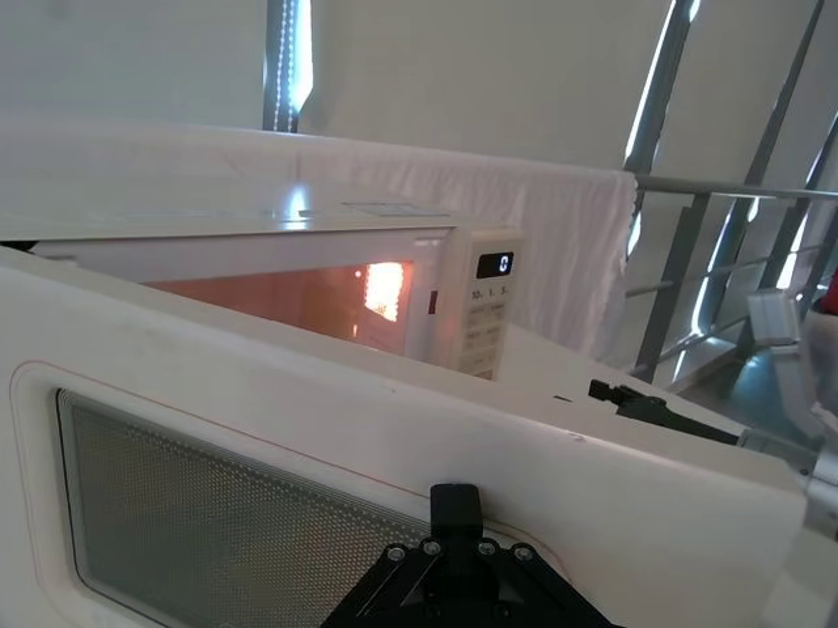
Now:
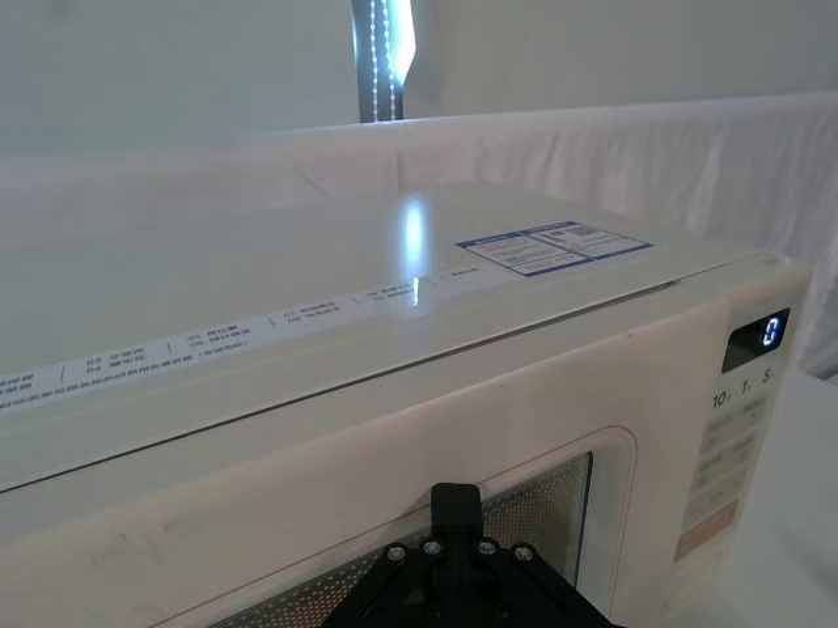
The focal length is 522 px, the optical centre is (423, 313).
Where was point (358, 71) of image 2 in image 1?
[264, 95]
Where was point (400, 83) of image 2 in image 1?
[297, 109]
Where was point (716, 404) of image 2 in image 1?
[474, 297]
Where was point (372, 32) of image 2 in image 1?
[279, 68]
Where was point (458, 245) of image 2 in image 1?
[341, 203]
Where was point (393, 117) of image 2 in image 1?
[289, 131]
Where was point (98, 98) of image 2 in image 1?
[47, 75]
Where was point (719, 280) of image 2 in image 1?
[475, 229]
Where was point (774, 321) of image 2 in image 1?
[505, 258]
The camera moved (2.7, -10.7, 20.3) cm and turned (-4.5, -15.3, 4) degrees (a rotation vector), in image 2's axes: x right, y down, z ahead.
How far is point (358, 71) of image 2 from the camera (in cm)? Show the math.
Match in image 1: (264, 95)
Lens distortion: small
Without the rotation = (264, 95) rotated by (4.5, 15.3, -4) degrees = (389, 64)
Shift in x = 389 − 358 = 31 px
Pixels from centre = 389 − 423 = -34 px
Depth = (focal length × move right − pixels from centre × move ahead) / shift = (522 × 2.7 − (-34) × 20.3) / 31 = (1409.4 − (-690.2)) / 31 = 2099.6 / 31 = 67.7 cm
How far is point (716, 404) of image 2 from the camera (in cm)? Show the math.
Match in image 1: (474, 297)
Lens distortion: small
Without the rotation = (474, 297) rotated by (4.5, 15.3, -4) degrees = (620, 244)
Shift in y = 244 − 404 = -160 px
Pixels from centre = 244 − 313 = -69 px
Depth = (focal length × move down − pixels from centre × move ahead) / shift = (522 × (-10.7) − (-69) × 20.3) / (-160) = (-5585.4 − (-1400.7)) / (-160) = -4184.7 / (-160) = 26.2 cm
